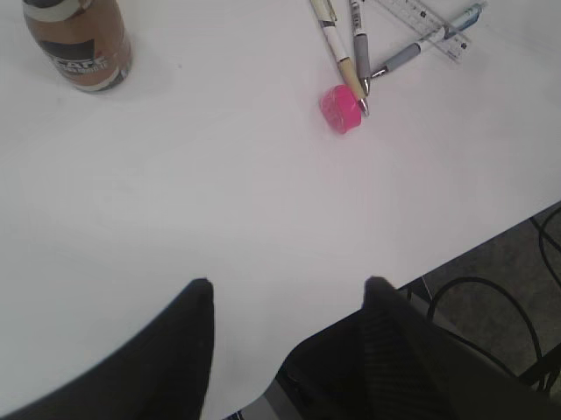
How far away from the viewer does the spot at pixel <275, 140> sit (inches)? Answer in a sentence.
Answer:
I'd estimate 14.9 inches.
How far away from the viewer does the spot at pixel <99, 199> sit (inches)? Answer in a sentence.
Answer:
I'd estimate 13.5 inches.
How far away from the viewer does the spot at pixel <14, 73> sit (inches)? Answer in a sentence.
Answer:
I'd estimate 13.3 inches.
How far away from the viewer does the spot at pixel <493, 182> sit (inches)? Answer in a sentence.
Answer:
I'd estimate 16.6 inches.
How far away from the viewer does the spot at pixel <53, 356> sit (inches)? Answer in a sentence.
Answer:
I'd estimate 12.9 inches.
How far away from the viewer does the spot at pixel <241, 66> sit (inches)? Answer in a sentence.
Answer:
I'd estimate 14.8 inches.
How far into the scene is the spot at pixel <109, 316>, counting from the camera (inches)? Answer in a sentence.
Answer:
It's about 13.3 inches away.
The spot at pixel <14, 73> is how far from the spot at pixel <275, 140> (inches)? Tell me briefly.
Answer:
Somewhere around 8.3 inches.
